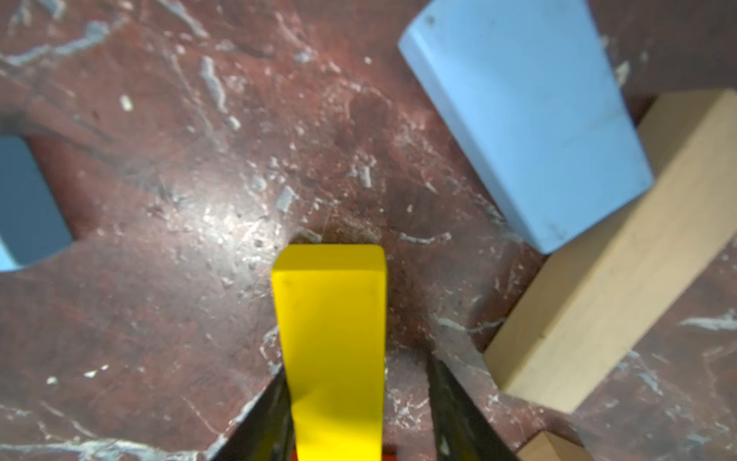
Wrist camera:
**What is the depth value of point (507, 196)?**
0.06 m

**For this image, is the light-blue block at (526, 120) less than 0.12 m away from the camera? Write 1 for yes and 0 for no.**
1

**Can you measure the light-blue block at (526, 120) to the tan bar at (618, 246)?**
0.04 m

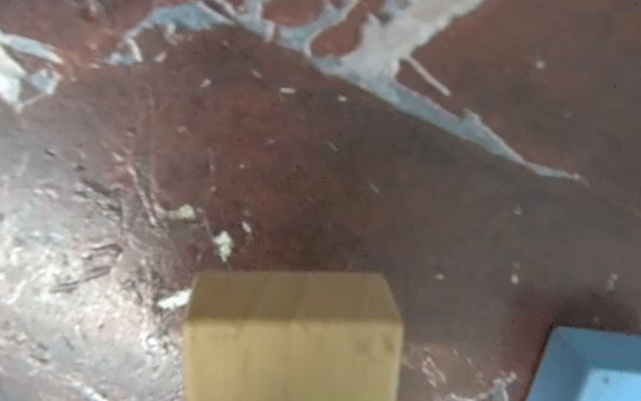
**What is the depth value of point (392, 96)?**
0.10 m

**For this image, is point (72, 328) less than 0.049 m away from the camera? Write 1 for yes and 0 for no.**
0

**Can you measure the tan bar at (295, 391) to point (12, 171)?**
0.06 m

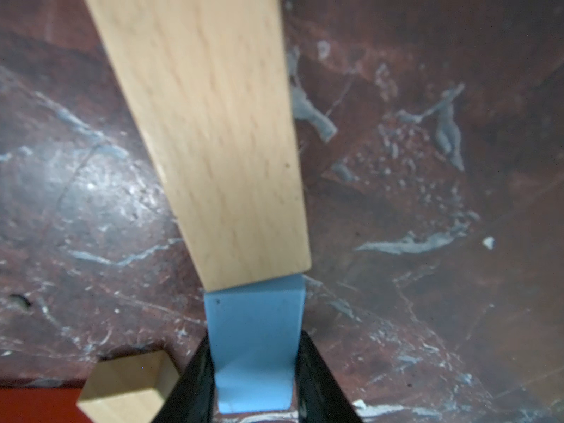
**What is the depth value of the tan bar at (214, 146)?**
0.05 m

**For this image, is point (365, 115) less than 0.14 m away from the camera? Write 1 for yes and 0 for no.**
1

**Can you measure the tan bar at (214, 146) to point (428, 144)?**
0.06 m

